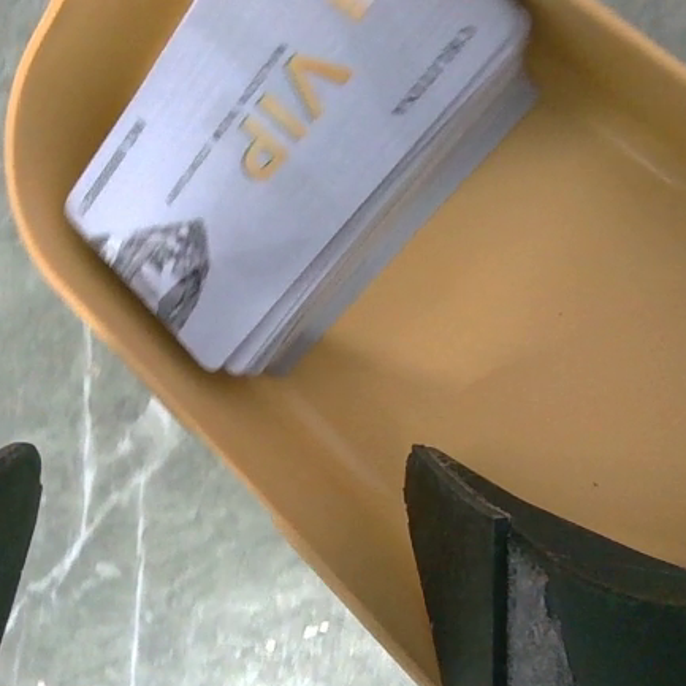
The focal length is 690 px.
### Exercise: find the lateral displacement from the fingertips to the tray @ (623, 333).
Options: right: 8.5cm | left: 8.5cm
right: 8.5cm

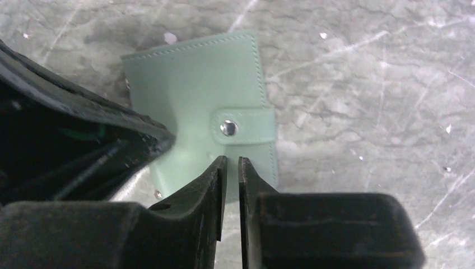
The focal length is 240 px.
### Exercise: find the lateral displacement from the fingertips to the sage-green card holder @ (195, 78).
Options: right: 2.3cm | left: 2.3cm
left: 2.3cm

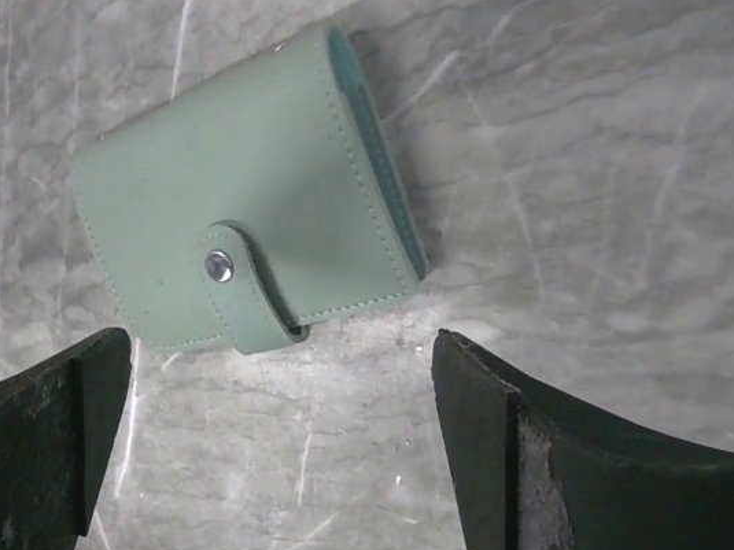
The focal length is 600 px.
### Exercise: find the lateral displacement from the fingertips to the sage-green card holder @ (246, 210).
Left: 1.1cm.

